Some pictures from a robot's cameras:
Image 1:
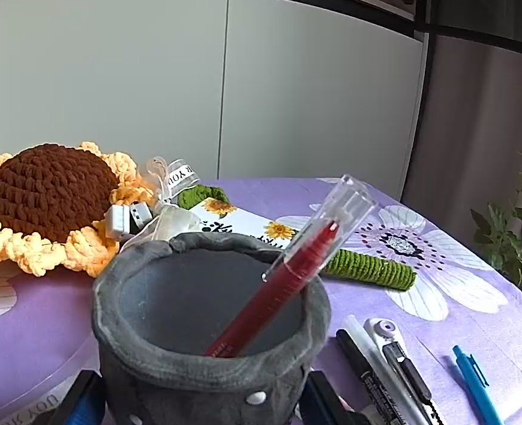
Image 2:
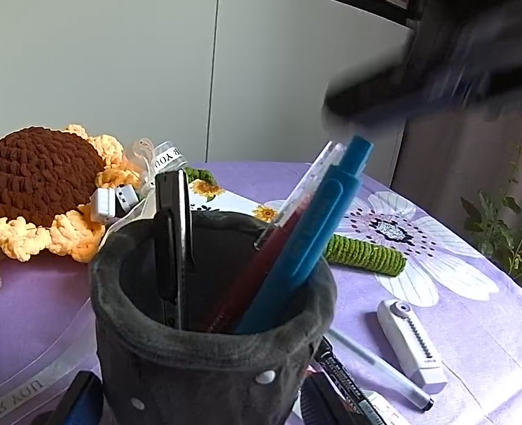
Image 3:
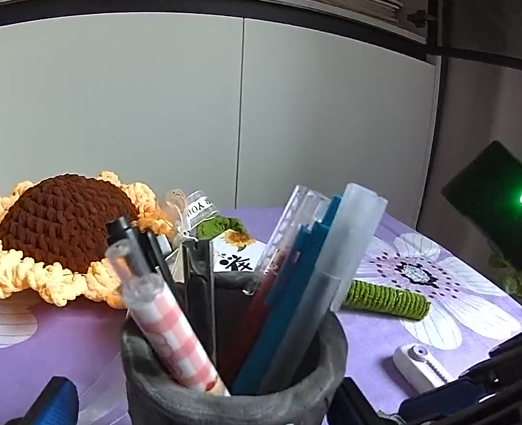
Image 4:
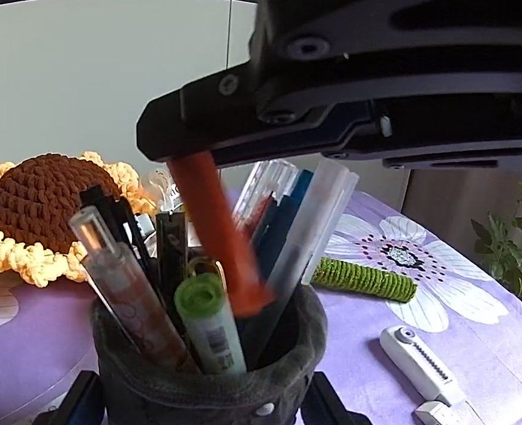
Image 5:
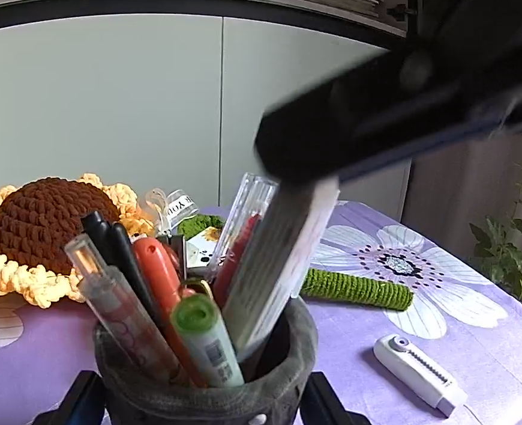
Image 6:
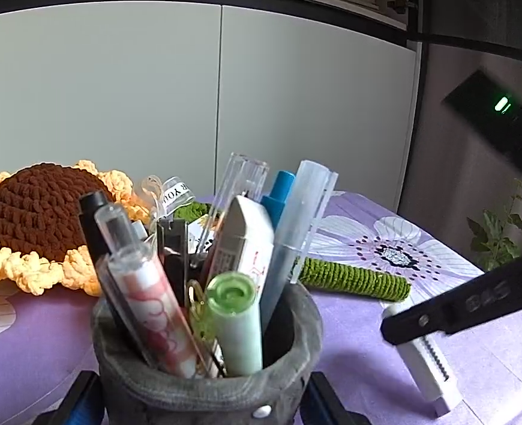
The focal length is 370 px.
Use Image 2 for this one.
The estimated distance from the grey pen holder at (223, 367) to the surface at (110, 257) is 4.4 centimetres.
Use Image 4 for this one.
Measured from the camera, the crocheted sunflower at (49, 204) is 24.6 centimetres away.
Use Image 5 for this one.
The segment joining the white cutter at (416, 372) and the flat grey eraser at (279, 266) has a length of 17.9 centimetres.
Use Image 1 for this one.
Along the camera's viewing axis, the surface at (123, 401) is 8.4 centimetres out.
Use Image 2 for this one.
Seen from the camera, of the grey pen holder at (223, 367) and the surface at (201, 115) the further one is the surface at (201, 115).
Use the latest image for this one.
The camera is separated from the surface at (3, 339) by 19.6 centimetres.
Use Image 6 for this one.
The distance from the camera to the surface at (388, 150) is 89.7 centimetres.
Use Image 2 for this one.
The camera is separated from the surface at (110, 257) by 9.2 centimetres.
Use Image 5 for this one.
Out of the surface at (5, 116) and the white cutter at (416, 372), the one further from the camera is the surface at (5, 116).
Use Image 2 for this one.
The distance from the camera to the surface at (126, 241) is 10.0 centimetres.
